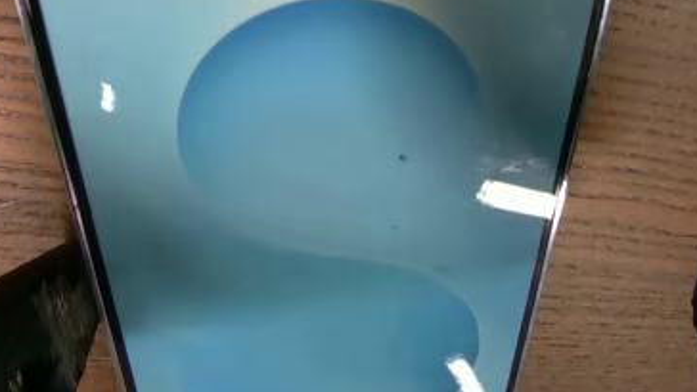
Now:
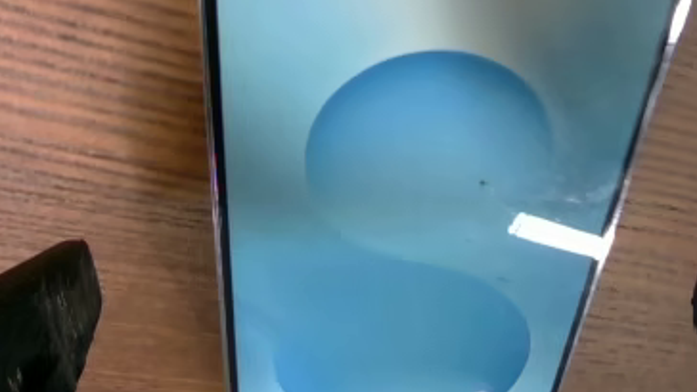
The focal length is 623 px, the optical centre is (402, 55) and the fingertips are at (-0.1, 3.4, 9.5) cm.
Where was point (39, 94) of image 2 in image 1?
out of view
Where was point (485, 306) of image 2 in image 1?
[420, 299]
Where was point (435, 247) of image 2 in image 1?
[356, 238]
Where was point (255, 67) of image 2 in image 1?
[95, 29]
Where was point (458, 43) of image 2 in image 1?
out of view
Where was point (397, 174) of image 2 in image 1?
[297, 154]
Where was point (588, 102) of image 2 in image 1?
[522, 52]
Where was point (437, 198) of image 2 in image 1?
[350, 179]
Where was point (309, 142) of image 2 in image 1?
[180, 119]
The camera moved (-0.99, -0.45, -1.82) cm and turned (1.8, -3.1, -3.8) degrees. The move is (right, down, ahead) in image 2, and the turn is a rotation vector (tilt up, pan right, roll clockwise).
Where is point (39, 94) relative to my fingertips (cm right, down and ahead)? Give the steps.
In image 1: out of view, so can't triangulate
Depth ≈ 9.9 cm
Right of the camera = (x - centre x) × depth / focal length = (39 - 402) × 9.9 / 623 = -5.8 cm
Down from the camera = (y - centre y) × depth / focal length = (94 - 55) × 9.9 / 623 = 0.6 cm
Offset = (right, down, depth) - fingertips = (-5.8, 0.6, 9.9) - (-0.1, 3.4, 9.5) = (-5.7, -2.8, 0.4) cm
If I closed now, would that point be between the fingertips? no
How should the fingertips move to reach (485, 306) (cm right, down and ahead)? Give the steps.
In image 1: (420, 299)
Lens distortion: small
Corrected for the turn = (420, 299) rotated by (-1.8, 3.1, 3.8) degrees = (437, 324)
Disparity in x = 437 - 485 = -48 px
Pixels from centre = 437 - 402 = 35 px
Depth = (focal length × move right - pixels from centre × move ahead) / disparity = (623 × (-0.99) - 35 × (-1.82)) / (-48) = (-616.77 - (-63.7)) / (-48) = -553.07 / (-48) = 11.5 cm
Right of the camera = (x - centre x) × depth / focal length = (485 - 402) × 11.5 / 623 = 1.5 cm
Down from the camera = (y - centre y) × depth / focal length = (306 - 55) × 11.5 / 623 = 4.6 cm
Offset = (right, down, depth) - fingertips = (1.5, 4.6, 11.5) - (-0.1, 3.4, 9.5) = (1.6, 1.2, 2.0) cm
If I closed now, would that point be between the fingertips? no
